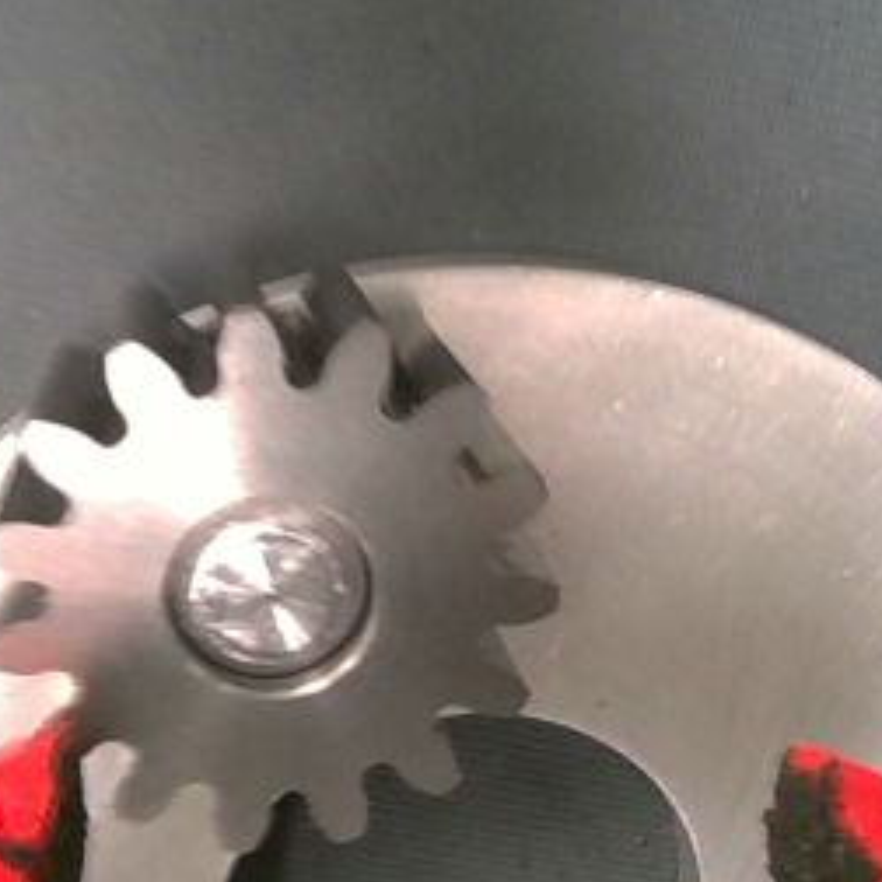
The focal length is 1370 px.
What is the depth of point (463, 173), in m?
0.128
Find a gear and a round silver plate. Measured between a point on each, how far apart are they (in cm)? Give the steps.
Gear: pixel (257, 512), depth ~ 9.7 cm
Round silver plate: pixel (778, 554), depth ~ 13.3 cm
Difference in the image plane ~ 5.0 cm
Depth difference = 13.3 - 9.7 = 3.6 cm
Straight-line distance = sqrt(difference in the image plane**2 + depth difference**2) = sqrt(5.0**2 + 3.6**2) = 6.2 cm
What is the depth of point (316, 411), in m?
0.095
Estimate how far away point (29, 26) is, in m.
0.121
